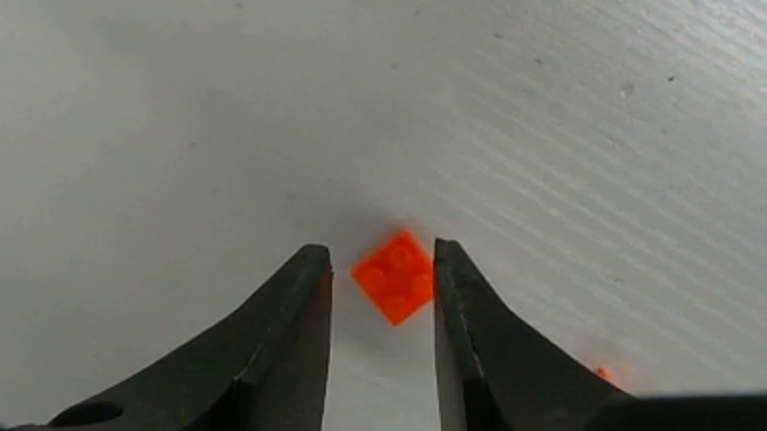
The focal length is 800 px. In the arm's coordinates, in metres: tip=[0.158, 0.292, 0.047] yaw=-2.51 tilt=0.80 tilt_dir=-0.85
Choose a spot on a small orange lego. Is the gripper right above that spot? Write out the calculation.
Small orange lego: at (393, 272)
Going straight down, the gripper lands at: (397, 233)
Offset right in the image ≈ -0.001 m
Offset up in the image ≈ -0.009 m
Image right, in the arm's axes = (cos(yaw), sin(yaw)) = (cos(-2.51), sin(-2.51)) = (-0.807, -0.590)
Image up, in the arm's axes = (-sin(yaw), cos(yaw)) = (0.590, -0.807)
Move = offset right × image right + offset up × image up = -0.001 × (-0.807, -0.590) + (-0.009) × (0.590, -0.807) = (-0.005, 0.008) m
New position = tip + move = (0.158, 0.292) + (-0.005, 0.008) = (0.153, 0.300) m
Distance to move = √((-0.005)² + 0.008²) = 0.009 m
Lined up (within 0.02 m)? 0.009 < 0.02, so yes
